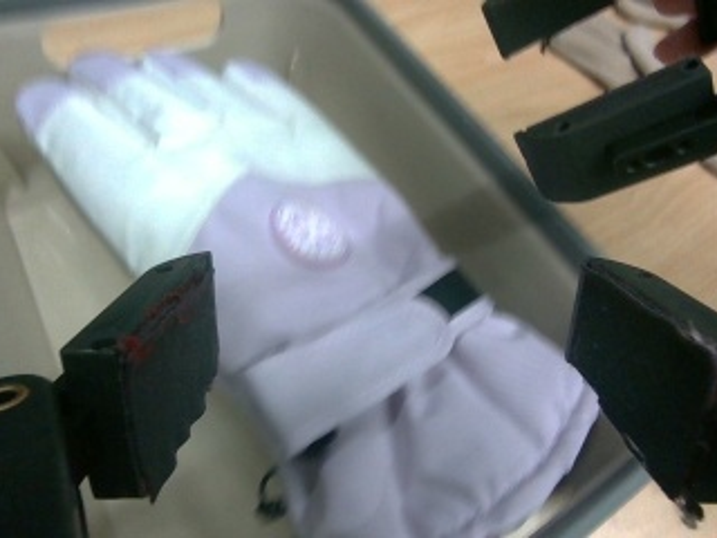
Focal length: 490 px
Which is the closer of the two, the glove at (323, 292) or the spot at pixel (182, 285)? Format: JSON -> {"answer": "spot at pixel (182, 285)"}
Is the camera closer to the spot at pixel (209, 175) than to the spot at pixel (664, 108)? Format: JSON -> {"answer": false}
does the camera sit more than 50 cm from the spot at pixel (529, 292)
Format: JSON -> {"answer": false}
